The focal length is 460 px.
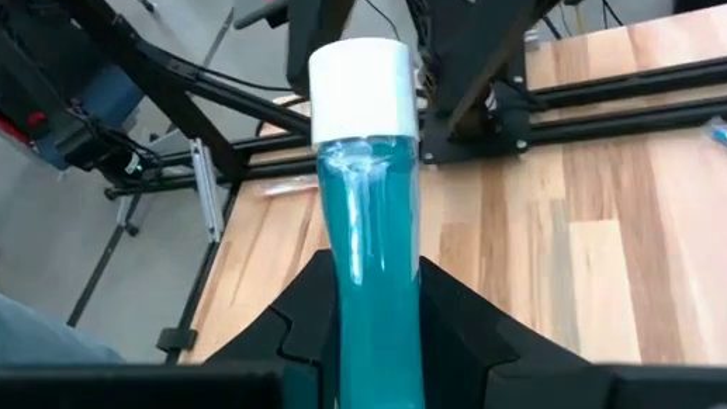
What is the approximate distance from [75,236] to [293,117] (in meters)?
2.08

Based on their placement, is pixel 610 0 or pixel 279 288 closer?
pixel 279 288

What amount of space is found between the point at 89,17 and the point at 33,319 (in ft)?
2.69

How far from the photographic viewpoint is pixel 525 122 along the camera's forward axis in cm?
53.1

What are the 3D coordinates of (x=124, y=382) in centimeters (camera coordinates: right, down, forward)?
(-1.8, 1.3, 3.3)

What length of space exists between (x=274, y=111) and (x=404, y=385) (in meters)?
0.53

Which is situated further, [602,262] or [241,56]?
[241,56]

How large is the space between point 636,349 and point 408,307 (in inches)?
15.56

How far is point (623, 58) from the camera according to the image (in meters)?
0.56

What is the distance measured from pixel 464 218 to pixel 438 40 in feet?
0.65

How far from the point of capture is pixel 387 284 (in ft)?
0.26

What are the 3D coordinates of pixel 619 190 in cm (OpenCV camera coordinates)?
(25.8, -1.5, 47.7)

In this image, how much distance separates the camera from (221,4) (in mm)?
3148

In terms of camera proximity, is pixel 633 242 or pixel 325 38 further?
pixel 633 242

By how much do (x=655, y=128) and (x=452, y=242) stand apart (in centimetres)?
24.3

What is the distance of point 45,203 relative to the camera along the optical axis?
2430mm

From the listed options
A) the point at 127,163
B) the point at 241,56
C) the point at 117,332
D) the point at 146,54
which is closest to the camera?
the point at 146,54

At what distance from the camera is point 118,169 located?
0.76m

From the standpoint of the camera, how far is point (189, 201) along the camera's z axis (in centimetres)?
198.4

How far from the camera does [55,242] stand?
217.2cm

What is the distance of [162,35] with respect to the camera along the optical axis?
3221 mm

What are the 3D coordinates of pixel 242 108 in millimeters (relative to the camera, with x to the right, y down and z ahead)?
(-154, -121, 560)

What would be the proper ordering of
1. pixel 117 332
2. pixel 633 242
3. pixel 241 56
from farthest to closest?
pixel 241 56 > pixel 117 332 > pixel 633 242
